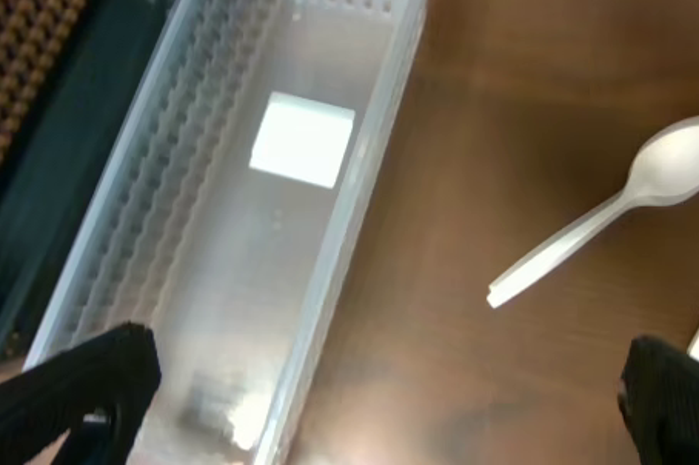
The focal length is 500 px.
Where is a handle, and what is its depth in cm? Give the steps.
Pixel: (567, 240)
Edge pixels: (488, 300), (624, 198)
Size in the image = sqrt((624 - 488)^2 + (300 - 198)^2) = 170 px
True size ≈ 10.3 cm
Distance = focal length * true size / size in the image = 500 * 10.3 / 170 = 30.3 cm
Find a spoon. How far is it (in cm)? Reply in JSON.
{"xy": [679, 159], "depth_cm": 29.7}
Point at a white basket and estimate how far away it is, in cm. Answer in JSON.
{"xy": [211, 251], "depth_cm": 32.1}
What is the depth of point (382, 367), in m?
0.297
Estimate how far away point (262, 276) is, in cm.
31.4
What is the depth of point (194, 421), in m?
0.299
